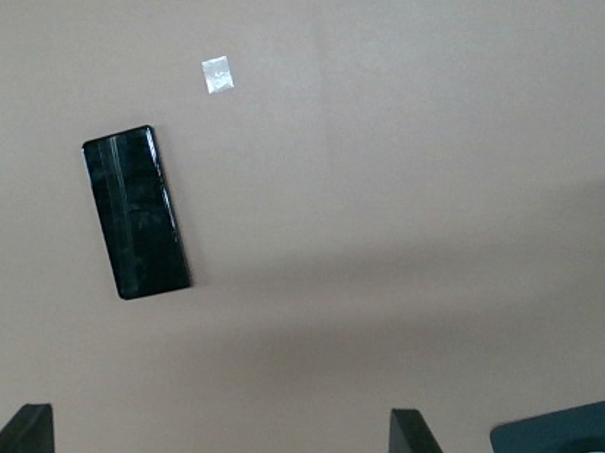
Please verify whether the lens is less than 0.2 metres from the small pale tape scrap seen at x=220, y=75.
no
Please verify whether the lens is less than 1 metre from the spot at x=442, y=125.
yes
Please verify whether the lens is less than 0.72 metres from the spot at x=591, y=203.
yes
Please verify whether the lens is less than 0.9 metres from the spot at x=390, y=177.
yes
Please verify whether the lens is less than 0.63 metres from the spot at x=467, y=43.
yes
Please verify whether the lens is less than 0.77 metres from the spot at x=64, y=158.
yes
